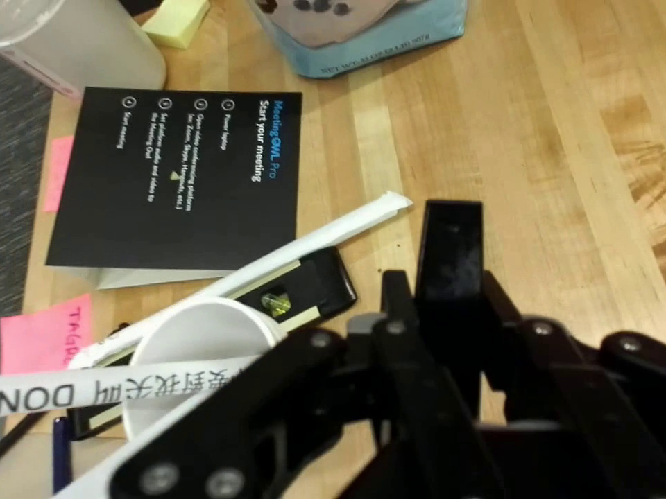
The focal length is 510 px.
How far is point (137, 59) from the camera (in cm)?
43.7
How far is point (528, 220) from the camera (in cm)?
32.0
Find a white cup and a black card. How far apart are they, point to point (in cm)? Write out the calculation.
White cup: pixel (75, 42), depth ~ 38.3 cm
Black card: pixel (177, 202), depth ~ 37.7 cm
Gap in the image plane ~ 14.4 cm
Depth gap = 38.3 - 37.7 = 0.6 cm
Distance = sqrt(gap in the image plane**2 + depth gap**2) = sqrt(14.4**2 + 0.6**2) = 14.4 cm
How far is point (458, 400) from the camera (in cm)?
9.2
